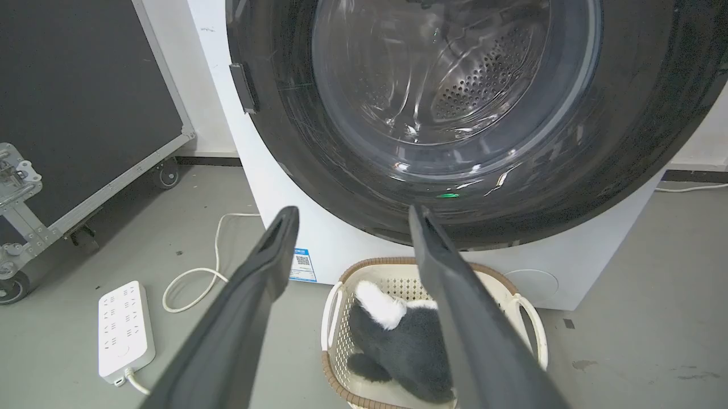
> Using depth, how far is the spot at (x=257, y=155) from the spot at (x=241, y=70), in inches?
5.7 inches.
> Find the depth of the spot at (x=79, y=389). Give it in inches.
20.4 inches.
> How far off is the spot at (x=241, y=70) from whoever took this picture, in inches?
12.9 inches.
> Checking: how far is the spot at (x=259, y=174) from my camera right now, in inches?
18.4 inches.
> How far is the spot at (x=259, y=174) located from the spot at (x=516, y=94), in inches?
15.7 inches.
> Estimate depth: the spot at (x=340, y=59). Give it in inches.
13.9 inches.
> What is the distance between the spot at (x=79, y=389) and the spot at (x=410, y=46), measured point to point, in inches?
33.8 inches.
